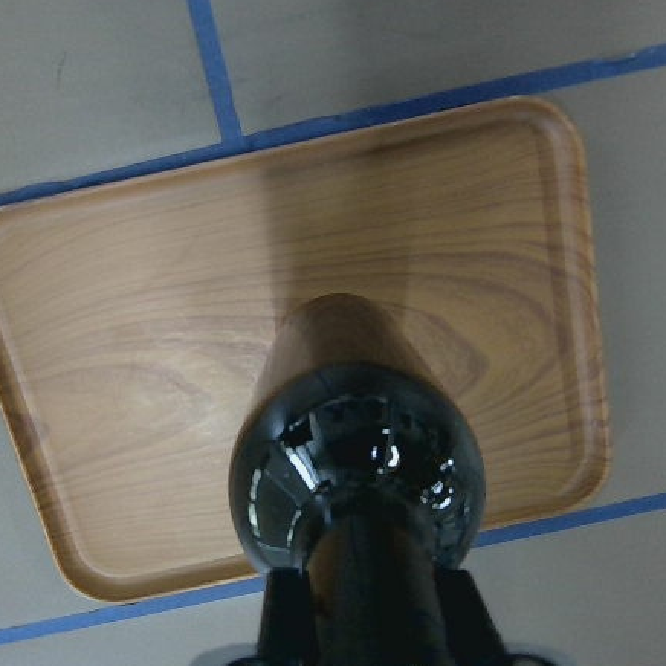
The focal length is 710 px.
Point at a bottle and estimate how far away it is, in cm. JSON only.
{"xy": [355, 466], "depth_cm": 17.7}
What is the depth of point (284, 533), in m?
0.183
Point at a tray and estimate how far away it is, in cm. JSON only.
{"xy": [126, 376], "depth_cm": 37.0}
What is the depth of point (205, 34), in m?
0.326
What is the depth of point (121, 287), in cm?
35.6
